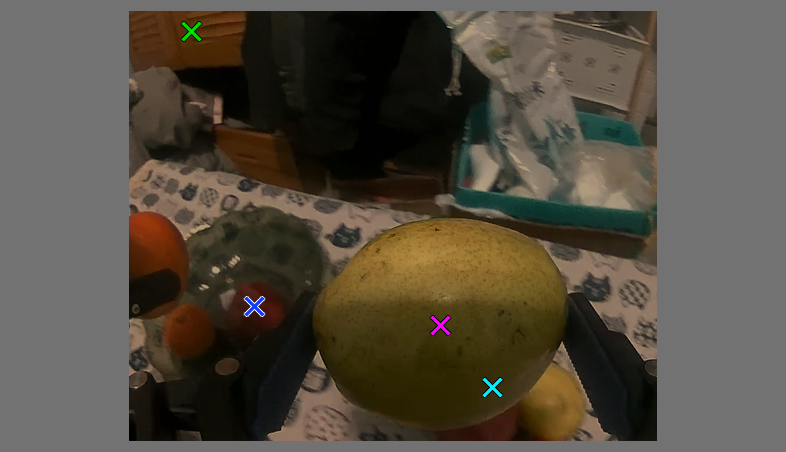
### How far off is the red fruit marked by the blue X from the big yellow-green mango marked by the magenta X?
roughly 11.0 inches

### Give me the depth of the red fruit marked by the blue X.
12.4 inches or so.

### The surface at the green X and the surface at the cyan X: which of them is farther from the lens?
It would be the surface at the green X.

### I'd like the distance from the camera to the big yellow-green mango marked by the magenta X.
Around 3.3 inches.

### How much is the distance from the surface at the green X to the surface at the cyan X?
About 40.4 inches, straight-line.

